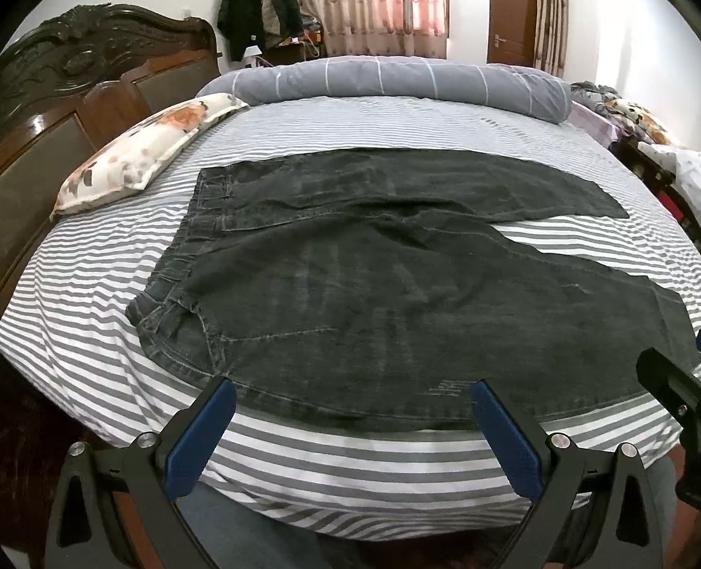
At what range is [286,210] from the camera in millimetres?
324

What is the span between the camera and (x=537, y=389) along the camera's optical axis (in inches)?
7.28

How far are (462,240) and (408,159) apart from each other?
8.51 inches

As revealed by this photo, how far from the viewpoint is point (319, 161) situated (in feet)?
1.391

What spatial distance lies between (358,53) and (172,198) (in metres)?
3.117

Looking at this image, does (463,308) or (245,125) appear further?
(245,125)

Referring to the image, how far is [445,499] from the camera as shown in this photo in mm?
148

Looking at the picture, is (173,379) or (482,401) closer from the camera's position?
(482,401)

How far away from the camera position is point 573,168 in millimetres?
479

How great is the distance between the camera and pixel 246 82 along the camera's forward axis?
804 mm

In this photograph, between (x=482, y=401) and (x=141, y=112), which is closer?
(x=482, y=401)

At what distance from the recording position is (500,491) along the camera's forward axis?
0.470 feet

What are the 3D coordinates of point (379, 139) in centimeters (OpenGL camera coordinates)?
(5.7, 28.5, -51.0)

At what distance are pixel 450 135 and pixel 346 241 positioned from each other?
433 millimetres

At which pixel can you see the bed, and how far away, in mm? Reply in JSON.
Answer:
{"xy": [352, 465], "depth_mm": 167}

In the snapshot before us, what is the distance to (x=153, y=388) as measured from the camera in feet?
0.636

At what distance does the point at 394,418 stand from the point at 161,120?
779 millimetres

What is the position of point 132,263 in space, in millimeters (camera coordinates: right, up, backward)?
(-290, 31, -301)
